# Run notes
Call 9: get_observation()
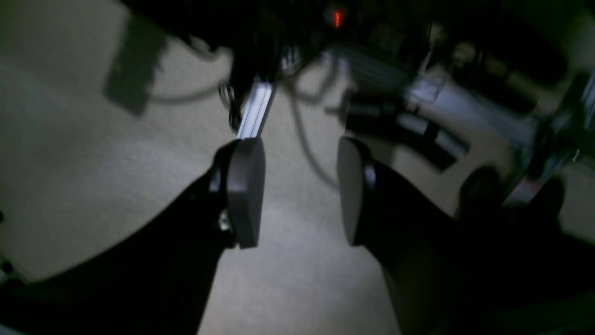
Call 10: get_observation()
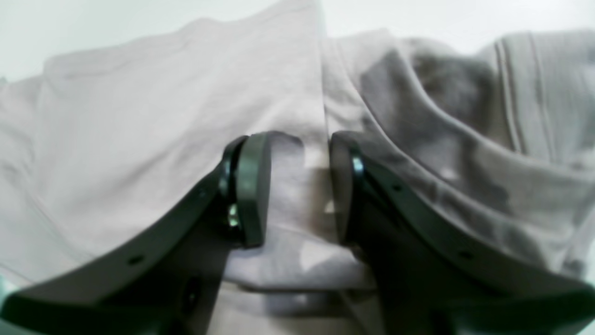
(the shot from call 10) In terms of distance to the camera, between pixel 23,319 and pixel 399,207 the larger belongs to pixel 399,207.
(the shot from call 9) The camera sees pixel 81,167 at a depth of 25.4 centimeters.
